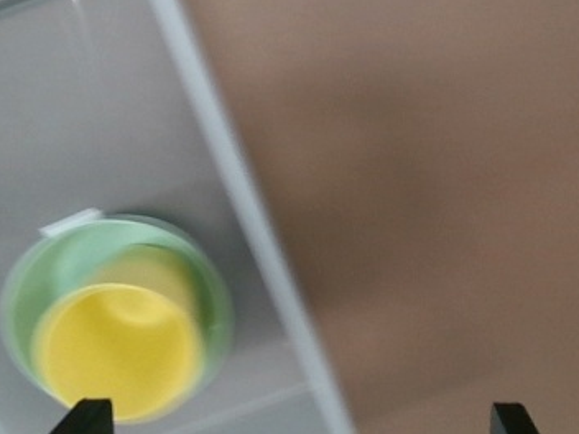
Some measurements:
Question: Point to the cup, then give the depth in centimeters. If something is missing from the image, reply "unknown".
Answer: (119, 349), 36.2 centimeters

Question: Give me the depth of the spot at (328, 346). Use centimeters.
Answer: 43.7 centimeters

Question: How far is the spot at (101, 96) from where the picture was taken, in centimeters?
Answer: 37.5 centimeters

